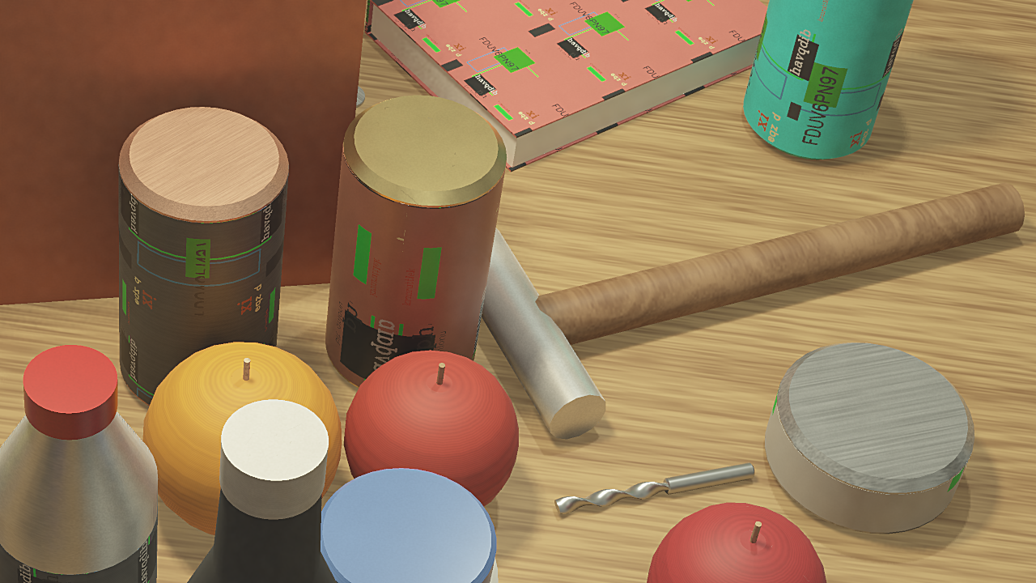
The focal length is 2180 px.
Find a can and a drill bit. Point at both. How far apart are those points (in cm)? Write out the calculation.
Can: pixel (197, 240), depth ≈ 84.0 cm
Drill bit: pixel (657, 487), depth ≈ 91.6 cm
Gap across the image ≈ 20.8 cm
Depth gap = 91.6 - 84.0 = 7.6 cm
Distance = sqrt(gap across the image^2 + depth gap^2) = sqrt(20.8^2 + 7.6^2) = 22.1 cm
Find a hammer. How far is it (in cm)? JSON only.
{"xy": [707, 286], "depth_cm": 98.3}
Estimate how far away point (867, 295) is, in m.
1.023
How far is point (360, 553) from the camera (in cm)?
73.0
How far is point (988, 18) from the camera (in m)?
1.191
